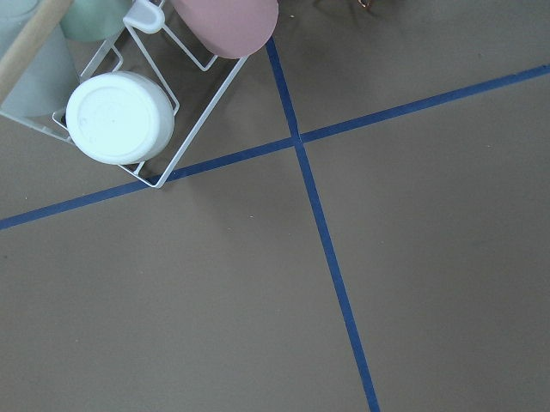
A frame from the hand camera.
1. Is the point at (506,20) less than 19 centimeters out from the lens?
no
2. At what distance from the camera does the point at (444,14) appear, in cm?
41.5 centimeters
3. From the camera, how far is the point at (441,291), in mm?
408 millimeters
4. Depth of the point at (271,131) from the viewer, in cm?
41.7 centimeters
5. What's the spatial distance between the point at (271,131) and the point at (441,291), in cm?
24.0 centimeters
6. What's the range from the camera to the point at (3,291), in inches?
16.6 inches
